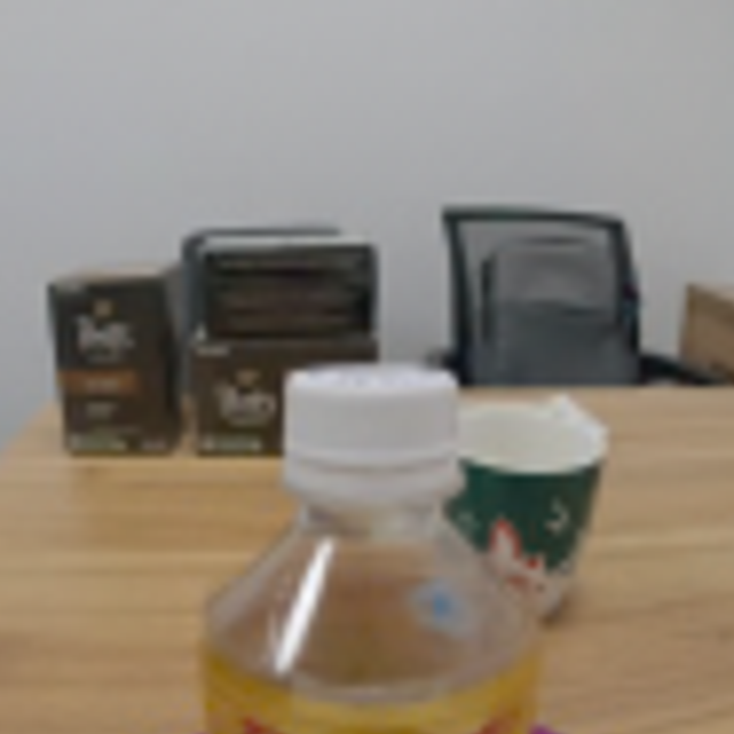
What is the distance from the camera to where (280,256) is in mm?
506

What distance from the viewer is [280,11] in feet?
4.909

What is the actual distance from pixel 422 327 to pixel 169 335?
126.6 centimetres

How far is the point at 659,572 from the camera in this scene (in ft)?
1.247

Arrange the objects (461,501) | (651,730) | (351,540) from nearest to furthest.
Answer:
(351,540)
(651,730)
(461,501)

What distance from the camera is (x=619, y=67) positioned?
5.331 feet

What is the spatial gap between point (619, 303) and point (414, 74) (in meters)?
0.739

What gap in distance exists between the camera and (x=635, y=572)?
38.3 cm

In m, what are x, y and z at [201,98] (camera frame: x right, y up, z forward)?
(-0.392, 0.649, 1.531)

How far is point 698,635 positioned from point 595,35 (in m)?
1.691

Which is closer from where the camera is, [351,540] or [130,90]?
[351,540]

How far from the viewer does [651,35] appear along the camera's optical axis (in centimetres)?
160.7

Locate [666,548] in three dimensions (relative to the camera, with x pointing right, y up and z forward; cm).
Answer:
(19.5, -11.4, 40.8)

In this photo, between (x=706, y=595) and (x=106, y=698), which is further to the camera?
(x=706, y=595)

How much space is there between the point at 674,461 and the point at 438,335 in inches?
48.38

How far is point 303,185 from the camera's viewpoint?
5.321 feet

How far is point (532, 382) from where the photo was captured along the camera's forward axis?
125.0cm

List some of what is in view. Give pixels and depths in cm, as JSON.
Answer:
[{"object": "table", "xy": [43, 635], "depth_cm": 31.5}]
